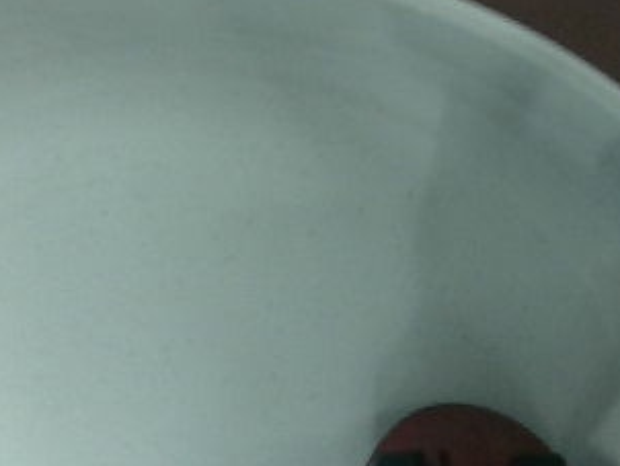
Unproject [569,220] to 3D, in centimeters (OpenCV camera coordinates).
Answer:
(4.0, -0.2, 14.4)

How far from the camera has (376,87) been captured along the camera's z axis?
0.135 metres

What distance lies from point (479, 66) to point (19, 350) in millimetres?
96

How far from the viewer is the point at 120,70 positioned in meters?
0.139

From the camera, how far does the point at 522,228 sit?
14.8cm

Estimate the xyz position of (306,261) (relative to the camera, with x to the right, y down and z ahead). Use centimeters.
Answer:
(0.0, 0.5, 15.6)

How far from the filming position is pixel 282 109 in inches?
5.58

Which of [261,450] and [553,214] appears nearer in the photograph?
[553,214]

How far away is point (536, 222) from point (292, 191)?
3.9 cm

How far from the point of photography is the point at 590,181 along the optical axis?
13.6 cm

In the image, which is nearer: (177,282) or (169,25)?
(169,25)

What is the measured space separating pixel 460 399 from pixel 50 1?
0.095 m

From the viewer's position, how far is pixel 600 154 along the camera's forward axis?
12.8cm

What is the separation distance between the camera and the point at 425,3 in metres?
0.109

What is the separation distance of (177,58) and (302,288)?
0.146 feet

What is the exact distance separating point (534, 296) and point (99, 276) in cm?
7.2

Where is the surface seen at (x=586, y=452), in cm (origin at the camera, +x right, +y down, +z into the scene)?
(4.9, 3.9, 16.9)

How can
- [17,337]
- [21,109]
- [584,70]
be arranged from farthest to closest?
1. [17,337]
2. [21,109]
3. [584,70]

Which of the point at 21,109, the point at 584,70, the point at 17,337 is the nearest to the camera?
the point at 584,70

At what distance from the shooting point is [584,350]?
15.9cm

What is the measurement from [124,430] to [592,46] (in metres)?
0.105

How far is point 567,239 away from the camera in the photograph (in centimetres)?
14.7

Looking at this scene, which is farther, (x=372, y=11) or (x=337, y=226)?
(x=337, y=226)
